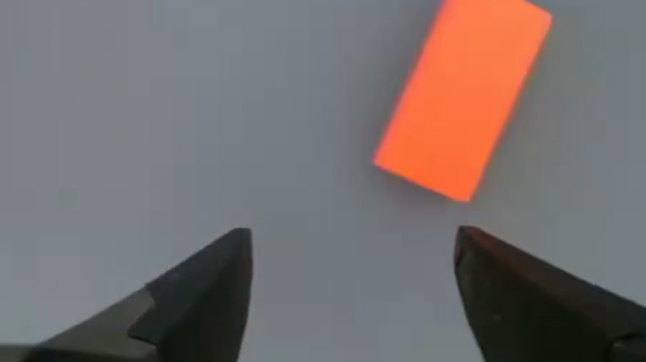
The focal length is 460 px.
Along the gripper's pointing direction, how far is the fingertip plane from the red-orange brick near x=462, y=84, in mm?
45 mm.
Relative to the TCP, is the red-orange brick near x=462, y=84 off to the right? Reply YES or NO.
YES.
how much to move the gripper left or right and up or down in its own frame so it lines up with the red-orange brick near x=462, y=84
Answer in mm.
Right 35 mm, then up 33 mm.
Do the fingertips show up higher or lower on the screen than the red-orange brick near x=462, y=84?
Lower.
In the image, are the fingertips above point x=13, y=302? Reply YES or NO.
YES.
